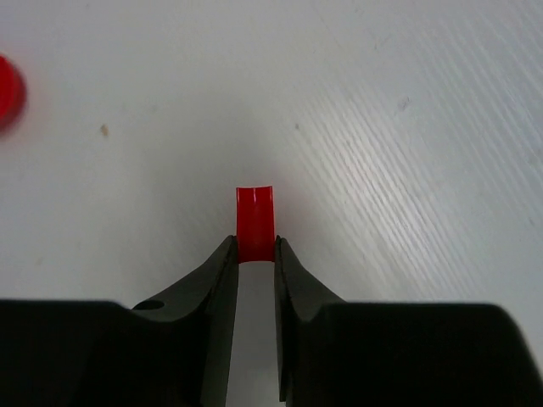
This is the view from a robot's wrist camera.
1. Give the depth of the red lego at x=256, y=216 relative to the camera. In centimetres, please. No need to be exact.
approx. 15 centimetres
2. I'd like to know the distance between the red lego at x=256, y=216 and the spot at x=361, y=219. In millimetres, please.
approx. 51 millimetres
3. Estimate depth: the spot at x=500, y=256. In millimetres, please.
approx. 152 millimetres
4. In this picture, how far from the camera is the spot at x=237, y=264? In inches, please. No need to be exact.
approx. 5 inches
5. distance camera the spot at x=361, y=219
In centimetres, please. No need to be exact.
approx. 16 centimetres
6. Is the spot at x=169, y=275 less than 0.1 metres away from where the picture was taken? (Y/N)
N
